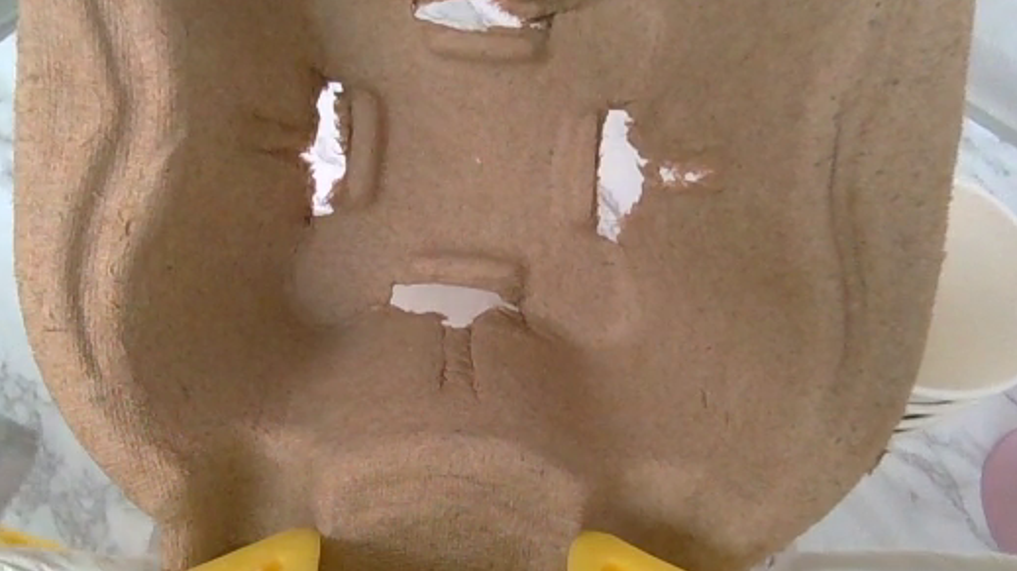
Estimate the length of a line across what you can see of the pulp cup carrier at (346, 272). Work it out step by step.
Actual size ≈ 10.0 cm
Edges: (16, 272), (937, 272)
Size in pixels = 937 - 16 = 921 px
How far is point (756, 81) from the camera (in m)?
0.09
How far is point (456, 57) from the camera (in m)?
0.11
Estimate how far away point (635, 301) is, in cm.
11.1
